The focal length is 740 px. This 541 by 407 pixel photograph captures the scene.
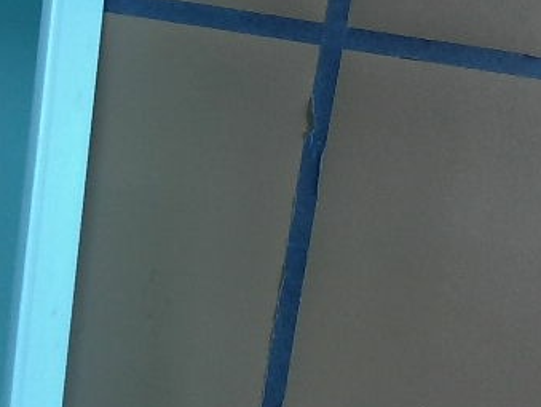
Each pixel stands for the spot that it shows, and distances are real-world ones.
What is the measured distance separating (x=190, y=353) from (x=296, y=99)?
0.126 metres

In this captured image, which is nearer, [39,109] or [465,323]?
[39,109]

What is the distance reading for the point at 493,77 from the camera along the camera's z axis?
1.095 feet

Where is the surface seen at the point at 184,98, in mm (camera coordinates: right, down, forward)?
(-39, -48, 334)

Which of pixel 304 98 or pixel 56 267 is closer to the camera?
pixel 56 267

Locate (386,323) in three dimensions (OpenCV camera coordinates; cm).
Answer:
(5.3, 5.5, 34.2)

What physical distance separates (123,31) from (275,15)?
0.227 feet

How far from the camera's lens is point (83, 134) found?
0.313 meters

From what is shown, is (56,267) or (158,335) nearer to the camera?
(56,267)

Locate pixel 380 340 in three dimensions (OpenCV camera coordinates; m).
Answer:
(0.050, 0.063, 0.342)

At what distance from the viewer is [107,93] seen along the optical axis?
0.333m

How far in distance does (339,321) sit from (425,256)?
1.94 inches

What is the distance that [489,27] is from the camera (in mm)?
332

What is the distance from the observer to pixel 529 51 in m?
0.333

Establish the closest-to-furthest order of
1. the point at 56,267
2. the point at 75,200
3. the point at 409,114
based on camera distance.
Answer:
1. the point at 56,267
2. the point at 75,200
3. the point at 409,114

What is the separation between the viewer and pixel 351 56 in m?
0.333

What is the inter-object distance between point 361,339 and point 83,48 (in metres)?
0.177

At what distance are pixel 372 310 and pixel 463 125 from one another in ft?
0.308

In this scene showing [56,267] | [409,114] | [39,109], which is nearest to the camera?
[39,109]

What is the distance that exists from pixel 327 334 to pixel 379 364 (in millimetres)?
27

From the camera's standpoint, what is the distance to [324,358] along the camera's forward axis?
343 millimetres

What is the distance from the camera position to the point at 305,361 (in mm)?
343

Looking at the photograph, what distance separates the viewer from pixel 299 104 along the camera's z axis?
1.096ft
